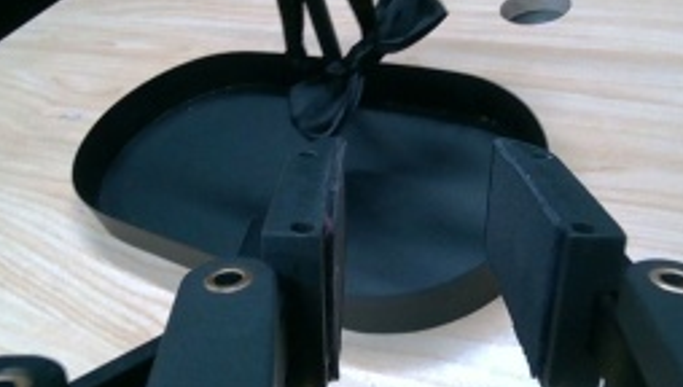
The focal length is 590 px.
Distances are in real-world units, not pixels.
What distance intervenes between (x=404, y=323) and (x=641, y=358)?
0.192 m

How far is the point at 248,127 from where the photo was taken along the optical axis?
1.289 ft

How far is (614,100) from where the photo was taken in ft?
1.053

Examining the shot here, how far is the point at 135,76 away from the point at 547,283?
0.476m

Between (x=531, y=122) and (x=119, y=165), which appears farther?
(x=119, y=165)

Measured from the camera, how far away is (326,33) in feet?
1.100

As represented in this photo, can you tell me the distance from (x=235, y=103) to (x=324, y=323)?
1.175ft

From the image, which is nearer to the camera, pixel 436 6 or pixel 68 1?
pixel 436 6

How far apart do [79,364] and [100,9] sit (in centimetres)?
45.3

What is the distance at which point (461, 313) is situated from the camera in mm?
250

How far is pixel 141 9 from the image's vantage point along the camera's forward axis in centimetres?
59.5

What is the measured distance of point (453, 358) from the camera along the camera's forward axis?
0.795ft

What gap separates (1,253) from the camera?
0.374 meters

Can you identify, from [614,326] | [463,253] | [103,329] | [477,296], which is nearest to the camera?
[614,326]

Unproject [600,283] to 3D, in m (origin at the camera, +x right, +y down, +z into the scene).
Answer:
(0.033, 0.011, 0.073)

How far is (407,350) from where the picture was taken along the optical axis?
25.0 cm

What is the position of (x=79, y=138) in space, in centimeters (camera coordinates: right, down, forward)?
(-19.7, -4.2, 44.8)
